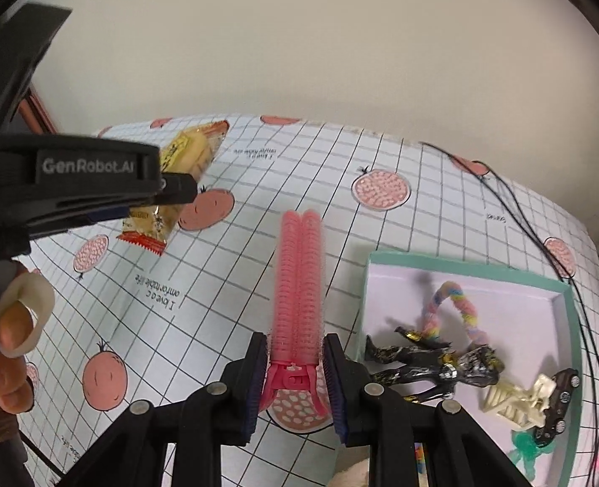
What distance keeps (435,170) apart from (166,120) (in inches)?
20.57

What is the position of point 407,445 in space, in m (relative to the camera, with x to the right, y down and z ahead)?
(0.029, 0.050, 0.047)

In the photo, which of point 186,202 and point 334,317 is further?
point 334,317

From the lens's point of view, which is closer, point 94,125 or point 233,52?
point 233,52

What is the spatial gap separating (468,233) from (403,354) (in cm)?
16.1

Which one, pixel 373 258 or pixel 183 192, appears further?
pixel 373 258

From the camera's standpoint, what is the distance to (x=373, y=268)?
0.201 m

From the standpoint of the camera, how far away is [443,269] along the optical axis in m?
0.188

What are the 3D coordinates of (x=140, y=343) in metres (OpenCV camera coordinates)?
(-0.146, 0.088, 0.192)

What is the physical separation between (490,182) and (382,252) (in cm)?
23.1

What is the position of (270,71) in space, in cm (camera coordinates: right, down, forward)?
(-4.7, -29.7, 37.3)

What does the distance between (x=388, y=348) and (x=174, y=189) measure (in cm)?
16.4

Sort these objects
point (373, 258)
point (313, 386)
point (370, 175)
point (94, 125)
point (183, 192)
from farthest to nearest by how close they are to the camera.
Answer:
point (94, 125), point (370, 175), point (373, 258), point (183, 192), point (313, 386)

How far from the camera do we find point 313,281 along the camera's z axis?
12.2 cm

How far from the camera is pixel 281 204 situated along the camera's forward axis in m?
0.272

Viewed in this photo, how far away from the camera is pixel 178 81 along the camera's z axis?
444 millimetres

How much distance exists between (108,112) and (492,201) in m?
0.992

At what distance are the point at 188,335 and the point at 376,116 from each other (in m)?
0.395

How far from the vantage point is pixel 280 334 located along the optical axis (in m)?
0.109

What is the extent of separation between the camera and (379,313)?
19.0 cm

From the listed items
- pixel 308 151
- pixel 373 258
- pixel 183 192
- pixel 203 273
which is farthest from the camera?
pixel 308 151

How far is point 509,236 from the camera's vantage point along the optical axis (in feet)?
0.735

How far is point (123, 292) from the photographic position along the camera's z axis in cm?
22.6
